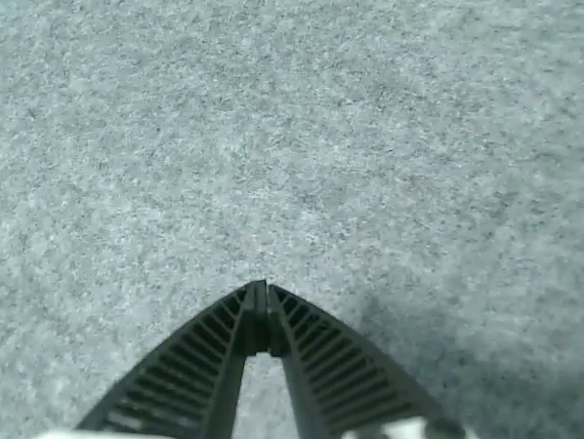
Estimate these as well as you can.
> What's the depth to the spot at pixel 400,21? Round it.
21 cm
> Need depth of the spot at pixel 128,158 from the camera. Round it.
21 cm
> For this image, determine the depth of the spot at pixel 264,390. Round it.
16 cm
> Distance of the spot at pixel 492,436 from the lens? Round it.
14 cm
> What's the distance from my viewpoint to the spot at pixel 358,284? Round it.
17 cm
